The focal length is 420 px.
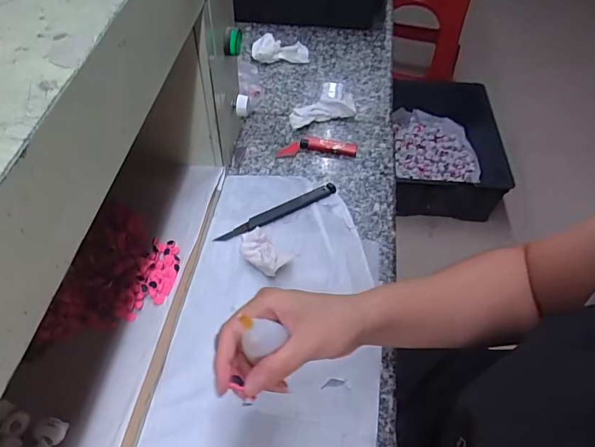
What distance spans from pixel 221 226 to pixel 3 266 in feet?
1.15

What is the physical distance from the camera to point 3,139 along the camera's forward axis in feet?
0.56

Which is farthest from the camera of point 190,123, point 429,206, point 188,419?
point 429,206

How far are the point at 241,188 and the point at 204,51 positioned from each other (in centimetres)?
18.0

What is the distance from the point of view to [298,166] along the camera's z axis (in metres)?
0.59

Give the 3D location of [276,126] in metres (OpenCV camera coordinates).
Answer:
(-0.034, -0.145, 0.649)

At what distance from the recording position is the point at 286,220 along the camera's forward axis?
522 mm

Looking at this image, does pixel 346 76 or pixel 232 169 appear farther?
pixel 346 76

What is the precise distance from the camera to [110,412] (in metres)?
0.35

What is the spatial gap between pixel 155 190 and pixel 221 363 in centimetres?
31.6

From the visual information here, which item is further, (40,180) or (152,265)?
(152,265)

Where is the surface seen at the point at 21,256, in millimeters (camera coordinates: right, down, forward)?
(-123, 14, 172)

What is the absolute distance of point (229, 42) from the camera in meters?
0.48

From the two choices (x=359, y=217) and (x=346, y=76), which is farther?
(x=346, y=76)

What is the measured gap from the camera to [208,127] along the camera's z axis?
507 millimetres

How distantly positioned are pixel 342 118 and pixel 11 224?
56.7 centimetres

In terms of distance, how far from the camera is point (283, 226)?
0.51 meters

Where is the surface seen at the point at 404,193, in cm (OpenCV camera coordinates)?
(38.1, -10.3, 162.3)

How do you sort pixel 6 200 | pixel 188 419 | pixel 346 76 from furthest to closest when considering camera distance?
1. pixel 346 76
2. pixel 188 419
3. pixel 6 200

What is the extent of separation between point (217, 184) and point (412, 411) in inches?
13.94

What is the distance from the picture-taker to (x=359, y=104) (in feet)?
2.34

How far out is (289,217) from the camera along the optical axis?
52.6cm

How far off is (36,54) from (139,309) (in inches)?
10.47
